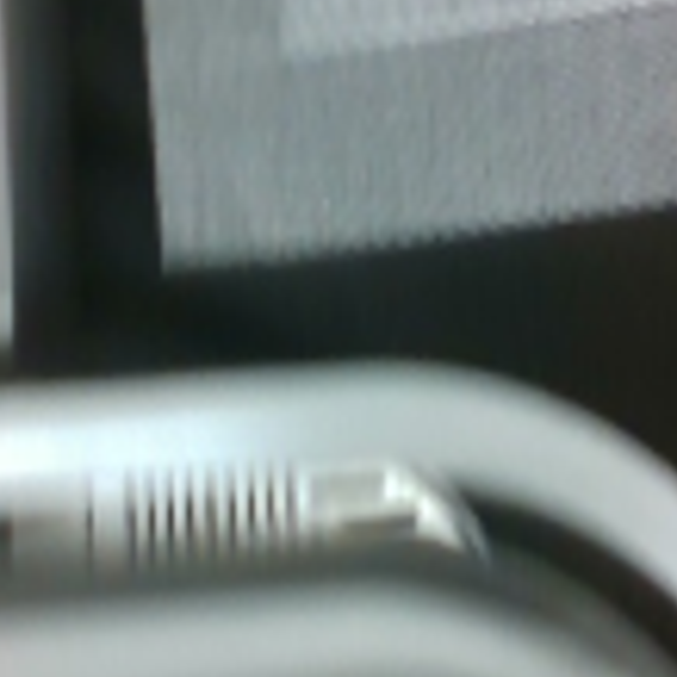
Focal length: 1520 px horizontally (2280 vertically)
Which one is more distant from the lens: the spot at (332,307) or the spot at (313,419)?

the spot at (332,307)

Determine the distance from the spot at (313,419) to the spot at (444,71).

0.304 m

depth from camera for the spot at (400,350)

0.455 m

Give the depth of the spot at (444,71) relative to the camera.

0.463 m

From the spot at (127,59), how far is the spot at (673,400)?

0.177 m

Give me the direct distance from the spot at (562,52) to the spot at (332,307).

0.087 m

